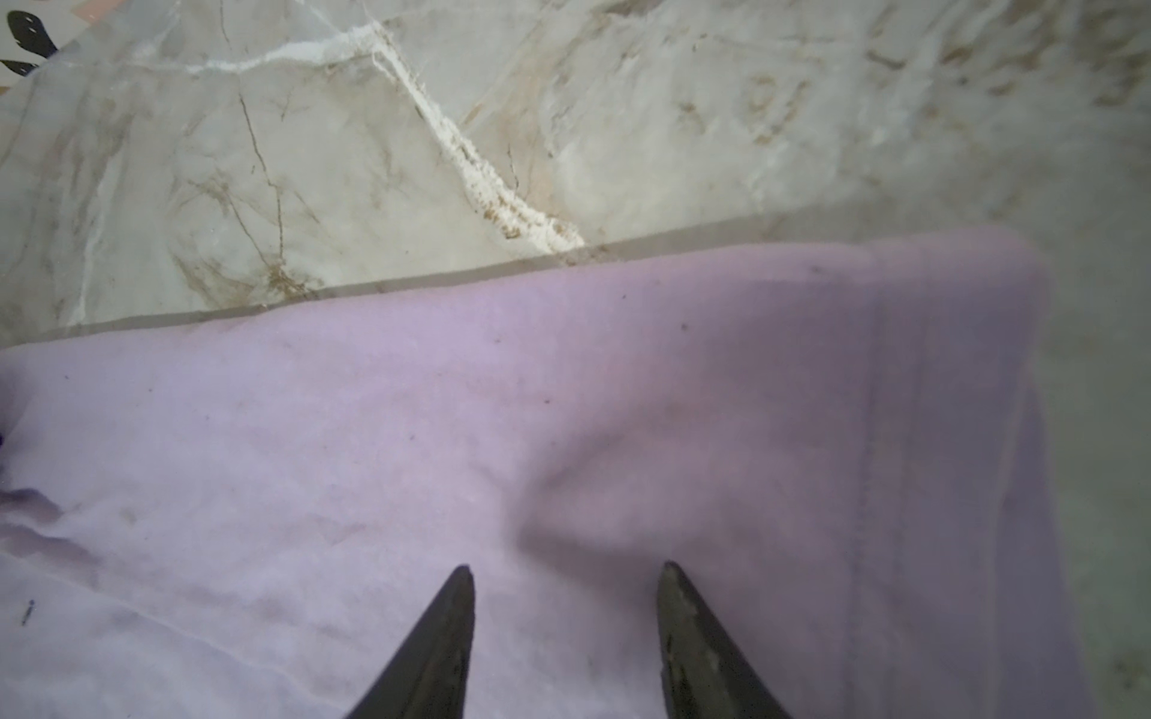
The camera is 105 mm above the work surface.
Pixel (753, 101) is 0 mm above the work surface.
